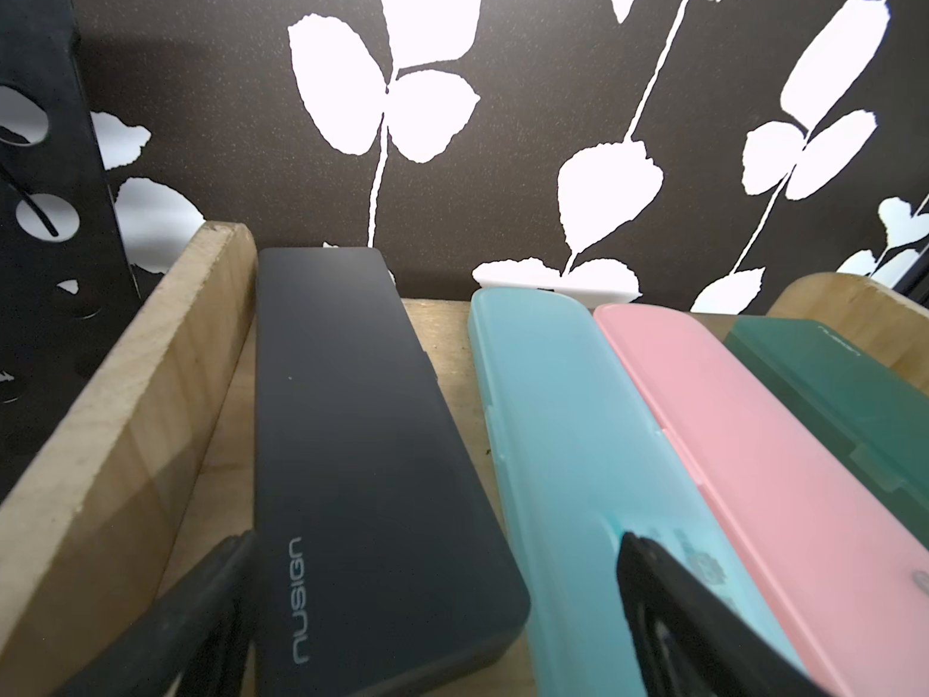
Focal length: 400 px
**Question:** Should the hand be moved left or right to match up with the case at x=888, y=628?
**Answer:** Right.

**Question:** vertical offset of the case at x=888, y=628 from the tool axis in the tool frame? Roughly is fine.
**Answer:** Moving 4 cm down aligns it.

